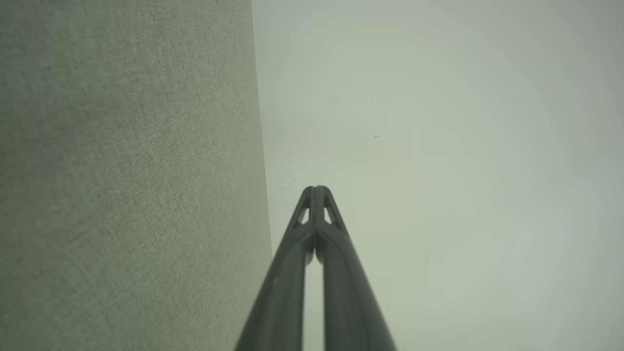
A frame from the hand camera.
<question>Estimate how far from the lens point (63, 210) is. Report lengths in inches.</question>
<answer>It's about 3.5 inches away.</answer>
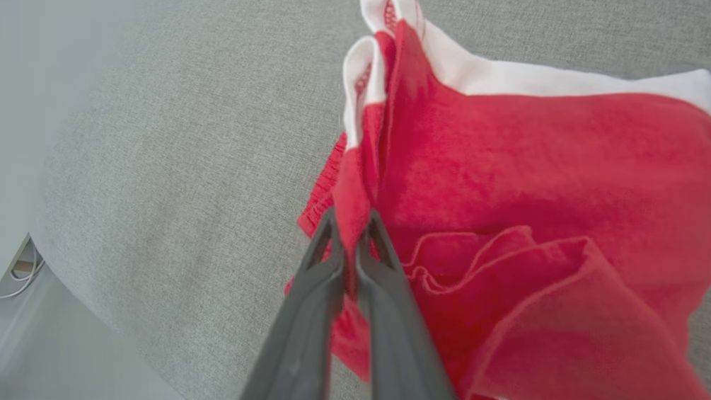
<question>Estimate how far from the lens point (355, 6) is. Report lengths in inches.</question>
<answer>It's about 9.2 inches away.</answer>
